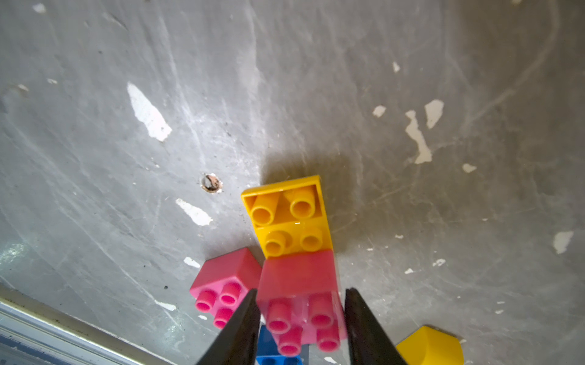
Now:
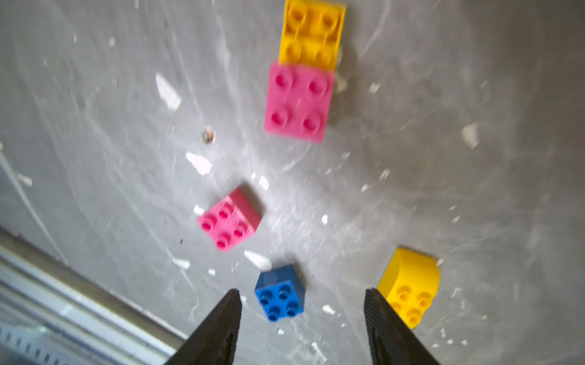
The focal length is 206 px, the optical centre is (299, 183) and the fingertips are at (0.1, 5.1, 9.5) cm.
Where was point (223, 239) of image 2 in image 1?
[223, 319]
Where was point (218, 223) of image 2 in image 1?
[219, 302]
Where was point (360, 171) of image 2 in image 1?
[411, 254]
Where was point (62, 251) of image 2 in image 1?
[2, 275]
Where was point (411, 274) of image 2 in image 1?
[437, 357]
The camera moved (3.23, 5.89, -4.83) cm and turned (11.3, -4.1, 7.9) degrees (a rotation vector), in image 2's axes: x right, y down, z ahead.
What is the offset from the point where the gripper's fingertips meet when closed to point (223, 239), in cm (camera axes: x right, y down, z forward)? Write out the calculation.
Same point in image 1: (223, 319)
Lens distortion: small
Without the rotation = (223, 319) rotated by (-11.3, 4.1, -7.9) degrees = (253, 393)
Shift in y = 393 - 239 = 154 px
Pixels from centre = 393 - 183 = 210 px
Depth = (focal length · move down - pixels from centre · move ahead) / shift = (206 · 5.89 - 210 · (-4.83)) / 154 = (1213.34 - (-1014.3)) / 154 = 2227.64 / 154 = 14.5 cm
Right of the camera ≈ -5.3 cm
Down from the camera ≈ 3.7 cm
From the fingertips = (right, down, depth) - fingertips = (-5.3, 3.7, 14.5) - (0.1, 5.1, 9.5) = (-5.4, -1.4, 5.0) cm
Between the fingers? no
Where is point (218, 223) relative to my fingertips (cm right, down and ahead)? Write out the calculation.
Same point in image 1: (219, 302)
Lens distortion: small
Without the rotation = (219, 302) rotated by (-11.3, 4.1, -7.9) degrees = (247, 371)
Shift in y = 371 - 223 = 148 px
Pixels from centre = 371 - 183 = 188 px
Depth = (focal length · move down - pixels from centre · move ahead) / shift = (206 · 5.89 - 188 · (-4.83)) / 148 = (1213.34 - (-908.04)) / 148 = 2121.38 / 148 = 14.3 cm
Right of the camera ≈ -5.6 cm
Down from the camera ≈ 2.6 cm
From the fingertips = (right, down, depth) - fingertips = (-5.6, 2.6, 14.3) - (0.1, 5.1, 9.5) = (-5.7, -2.5, 4.8) cm
Between the fingers? no
